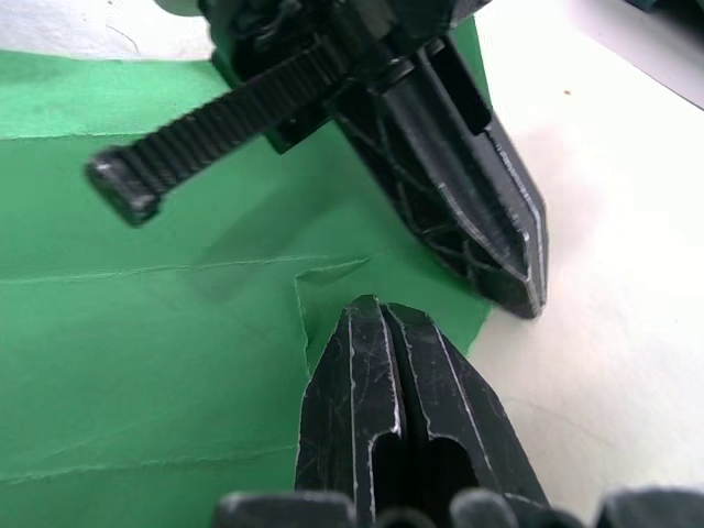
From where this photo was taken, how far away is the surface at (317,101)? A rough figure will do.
It's about 10 cm away.
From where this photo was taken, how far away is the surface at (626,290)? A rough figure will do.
It's about 12 cm away.
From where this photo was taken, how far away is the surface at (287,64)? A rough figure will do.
It's about 9 cm away.
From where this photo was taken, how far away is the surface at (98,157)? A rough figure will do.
It's about 7 cm away.
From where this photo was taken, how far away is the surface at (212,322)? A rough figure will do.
It's about 10 cm away.
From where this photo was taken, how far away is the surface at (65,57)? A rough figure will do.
It's about 15 cm away.
